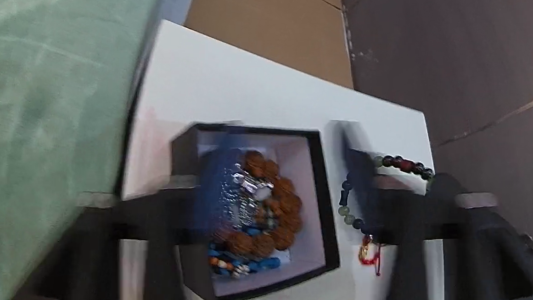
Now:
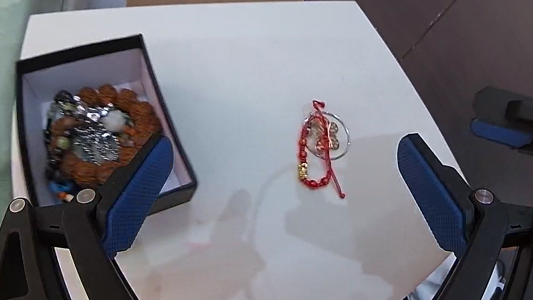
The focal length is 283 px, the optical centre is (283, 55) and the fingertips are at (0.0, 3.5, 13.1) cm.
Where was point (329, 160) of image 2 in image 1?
[378, 247]
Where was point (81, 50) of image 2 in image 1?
[266, 128]
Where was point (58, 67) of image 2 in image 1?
[236, 135]
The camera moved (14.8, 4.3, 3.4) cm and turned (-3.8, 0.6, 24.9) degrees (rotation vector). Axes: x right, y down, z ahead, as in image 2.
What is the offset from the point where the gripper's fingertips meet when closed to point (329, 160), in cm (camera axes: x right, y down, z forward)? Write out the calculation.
In image 1: (378, 247)
Lens distortion: too large to triangulate
Depth by eye ≈ 24.3 cm
Right of the camera ≈ 4.1 cm
Down from the camera ≈ 9.5 cm
From the fingertips = (right, down, depth) - fingertips = (4.1, 9.5, 24.3) - (0.0, 3.5, 13.1) = (4.1, 6.0, 11.2) cm
If I closed now, would that point be between the fingertips? no
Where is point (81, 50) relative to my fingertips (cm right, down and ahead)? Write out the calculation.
In image 1: (266, 128)
Lens distortion: too large to triangulate
Depth by eye ≈ 16.3 cm
Right of the camera ≈ -14.3 cm
Down from the camera ≈ -0.4 cm
From the fingertips = (right, down, depth) - fingertips = (-14.3, -0.4, 16.3) - (0.0, 3.5, 13.1) = (-14.3, -3.9, 3.2) cm
If I closed now, would that point be between the fingertips? no
